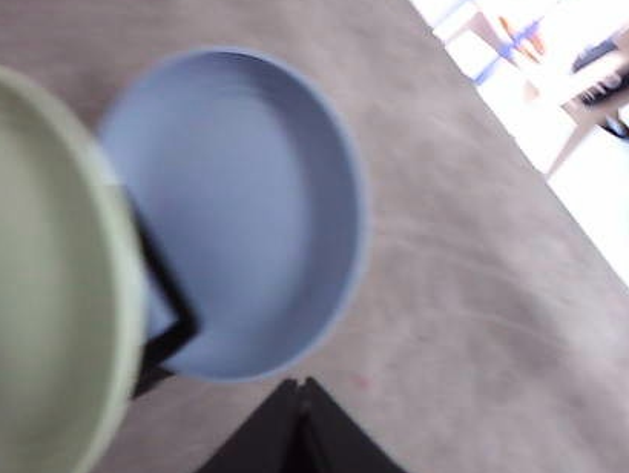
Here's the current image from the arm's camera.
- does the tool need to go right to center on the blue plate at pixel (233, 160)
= No.
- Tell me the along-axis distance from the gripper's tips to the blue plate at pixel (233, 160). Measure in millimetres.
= 310
